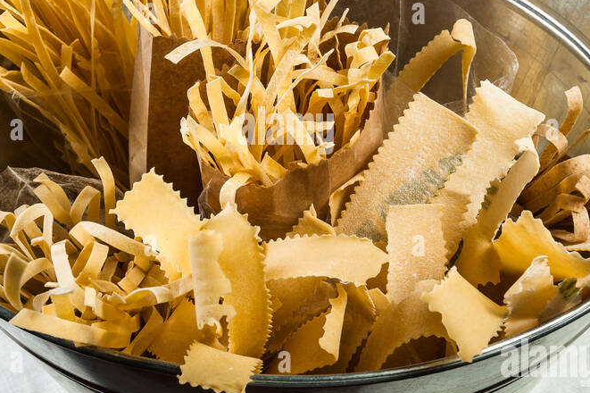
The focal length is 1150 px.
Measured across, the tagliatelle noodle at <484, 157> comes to 20mm.
